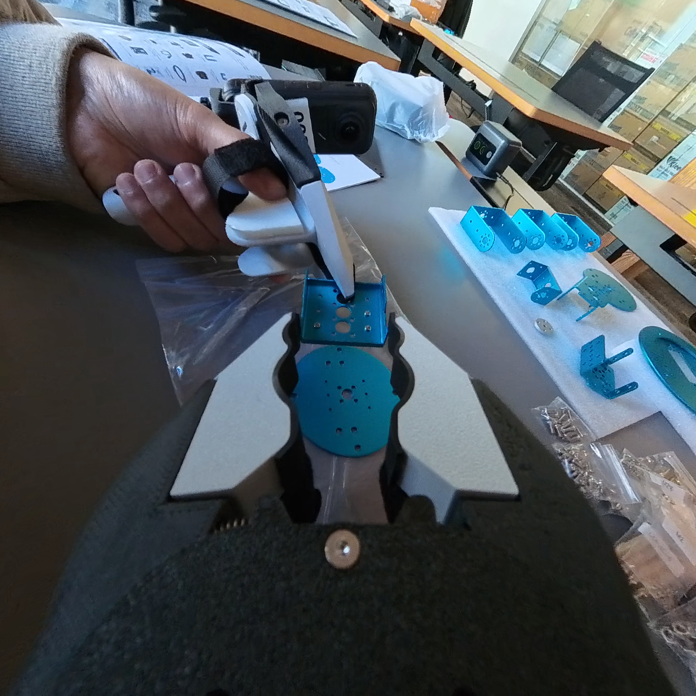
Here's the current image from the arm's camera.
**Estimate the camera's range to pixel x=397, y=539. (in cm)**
Looks like 5 centimetres.

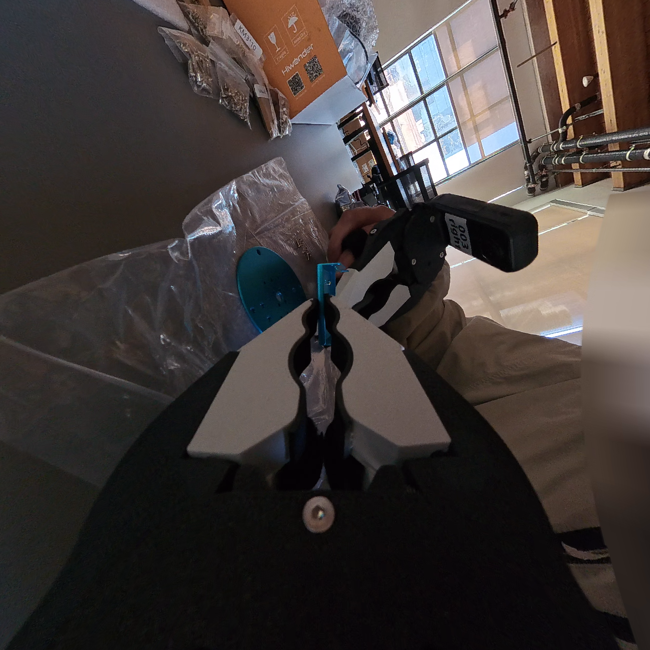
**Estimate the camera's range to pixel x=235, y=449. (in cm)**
Looks like 6 centimetres.

